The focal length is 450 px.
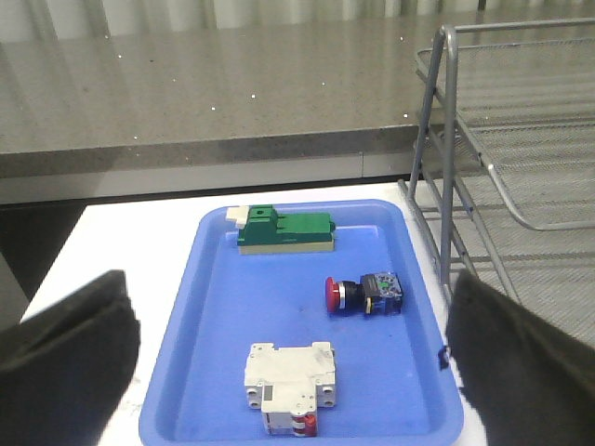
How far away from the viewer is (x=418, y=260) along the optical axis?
1.775ft

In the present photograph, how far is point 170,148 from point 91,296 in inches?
23.18

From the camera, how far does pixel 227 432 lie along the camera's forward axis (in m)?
0.383

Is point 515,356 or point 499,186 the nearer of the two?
point 515,356

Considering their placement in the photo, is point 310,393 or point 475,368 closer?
point 475,368

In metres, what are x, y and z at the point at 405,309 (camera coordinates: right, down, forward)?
(0.111, 0.111, 0.472)

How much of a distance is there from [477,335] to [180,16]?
119.4 centimetres

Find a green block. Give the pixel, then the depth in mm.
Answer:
(284,232), 551 mm

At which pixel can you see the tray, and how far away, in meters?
(200, 390), 0.417 meters

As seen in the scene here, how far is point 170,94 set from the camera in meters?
0.796

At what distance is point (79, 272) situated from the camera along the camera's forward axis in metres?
0.565

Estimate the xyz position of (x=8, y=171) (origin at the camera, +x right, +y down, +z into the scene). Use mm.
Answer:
(-413, -44, 657)

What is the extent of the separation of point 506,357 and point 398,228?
48.0cm

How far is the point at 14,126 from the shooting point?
28.17 inches

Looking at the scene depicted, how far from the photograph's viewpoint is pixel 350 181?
0.695m

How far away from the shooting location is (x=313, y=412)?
0.358m

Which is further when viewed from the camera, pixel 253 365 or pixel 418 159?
pixel 418 159

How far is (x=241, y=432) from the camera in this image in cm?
38.2

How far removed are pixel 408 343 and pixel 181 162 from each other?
40.1 cm
